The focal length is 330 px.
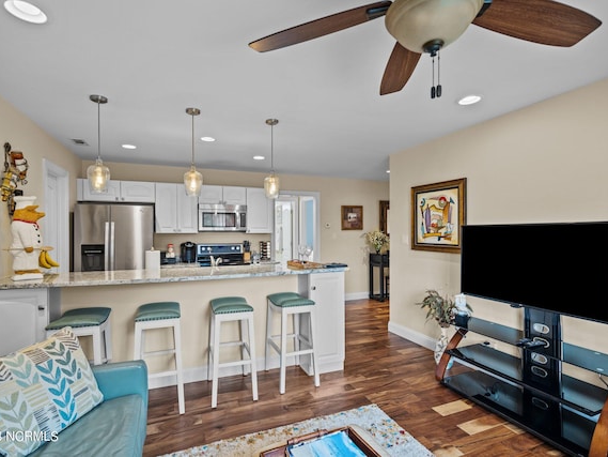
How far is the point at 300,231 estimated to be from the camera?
6258mm

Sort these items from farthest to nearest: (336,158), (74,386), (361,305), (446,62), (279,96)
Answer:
(361,305), (336,158), (279,96), (446,62), (74,386)

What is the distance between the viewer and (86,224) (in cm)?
419

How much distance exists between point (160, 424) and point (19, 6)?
256 centimetres

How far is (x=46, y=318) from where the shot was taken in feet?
7.72

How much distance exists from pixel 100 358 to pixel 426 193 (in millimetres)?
3456

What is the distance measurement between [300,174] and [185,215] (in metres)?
2.20

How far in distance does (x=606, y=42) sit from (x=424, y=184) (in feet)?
6.88

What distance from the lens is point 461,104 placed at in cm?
269

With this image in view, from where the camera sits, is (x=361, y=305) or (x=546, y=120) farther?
(x=361, y=305)

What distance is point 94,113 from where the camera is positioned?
2.87 m

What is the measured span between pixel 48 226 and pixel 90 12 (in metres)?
3.03

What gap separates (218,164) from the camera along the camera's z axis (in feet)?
16.6

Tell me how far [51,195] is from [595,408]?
17.4 ft

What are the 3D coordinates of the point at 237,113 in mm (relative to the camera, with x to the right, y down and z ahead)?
(-583, -1009, 2904)

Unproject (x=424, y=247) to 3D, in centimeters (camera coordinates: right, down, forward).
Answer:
(140, 22, 380)

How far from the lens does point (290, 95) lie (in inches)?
99.4

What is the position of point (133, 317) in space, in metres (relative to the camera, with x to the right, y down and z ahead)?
(-1.45, 0.75, 2.80)

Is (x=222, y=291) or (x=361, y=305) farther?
(x=361, y=305)

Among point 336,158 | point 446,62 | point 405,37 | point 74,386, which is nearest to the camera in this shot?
point 405,37

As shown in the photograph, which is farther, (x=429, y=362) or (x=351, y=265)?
(x=351, y=265)

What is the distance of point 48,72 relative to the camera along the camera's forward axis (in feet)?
6.96

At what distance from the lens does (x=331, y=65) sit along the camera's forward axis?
2064 millimetres
